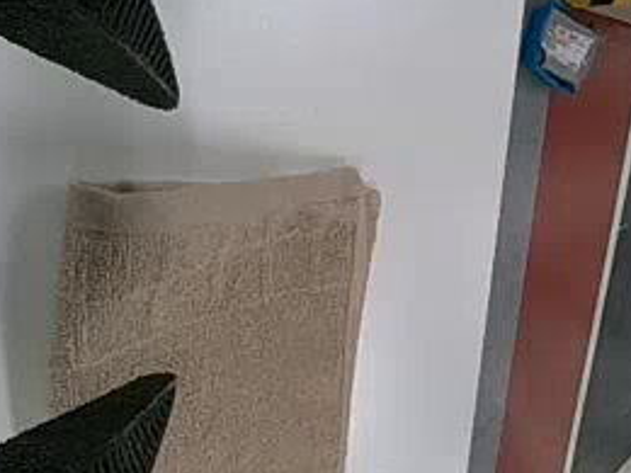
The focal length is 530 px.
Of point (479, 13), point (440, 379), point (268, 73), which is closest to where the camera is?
point (268, 73)

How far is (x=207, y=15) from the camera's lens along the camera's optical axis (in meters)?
0.233

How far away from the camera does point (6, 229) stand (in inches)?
8.33

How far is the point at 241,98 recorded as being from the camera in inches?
9.94

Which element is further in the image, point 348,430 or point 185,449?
point 348,430

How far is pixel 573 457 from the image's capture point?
3204 millimetres

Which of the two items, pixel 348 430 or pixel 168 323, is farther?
pixel 348 430

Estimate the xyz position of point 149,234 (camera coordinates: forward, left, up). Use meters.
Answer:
(0.237, 0.070, 0.001)

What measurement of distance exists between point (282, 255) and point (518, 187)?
1969 millimetres

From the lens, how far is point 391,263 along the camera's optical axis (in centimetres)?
34.5

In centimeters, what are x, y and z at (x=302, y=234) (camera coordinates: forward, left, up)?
(29.5, 0.6, 0.1)

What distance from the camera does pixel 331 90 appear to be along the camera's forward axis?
281 mm

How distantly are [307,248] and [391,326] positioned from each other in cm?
10.0

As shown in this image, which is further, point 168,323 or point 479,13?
point 479,13

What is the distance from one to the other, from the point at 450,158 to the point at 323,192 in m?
0.106

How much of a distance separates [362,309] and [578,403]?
3.283 m

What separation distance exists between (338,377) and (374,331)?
0.038 metres

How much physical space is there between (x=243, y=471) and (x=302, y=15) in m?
0.254

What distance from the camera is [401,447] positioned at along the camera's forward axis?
403 millimetres

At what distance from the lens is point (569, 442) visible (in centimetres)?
309.5

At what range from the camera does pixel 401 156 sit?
0.324 meters

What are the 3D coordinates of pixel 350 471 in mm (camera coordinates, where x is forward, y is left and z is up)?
(373, -26, -168)

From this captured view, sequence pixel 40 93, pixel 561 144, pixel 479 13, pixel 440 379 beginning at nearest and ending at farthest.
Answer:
pixel 40 93, pixel 479 13, pixel 440 379, pixel 561 144
